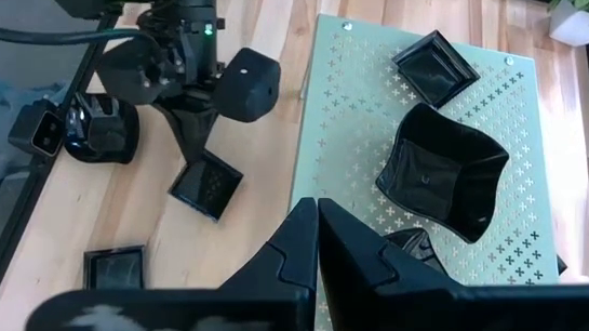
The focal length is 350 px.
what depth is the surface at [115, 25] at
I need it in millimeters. 474
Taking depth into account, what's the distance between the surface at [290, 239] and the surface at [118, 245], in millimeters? 377
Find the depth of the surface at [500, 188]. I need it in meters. 0.311
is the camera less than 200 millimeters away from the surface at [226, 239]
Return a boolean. false
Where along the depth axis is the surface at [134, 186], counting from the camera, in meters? 0.413
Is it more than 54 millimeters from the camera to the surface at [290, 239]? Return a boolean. true
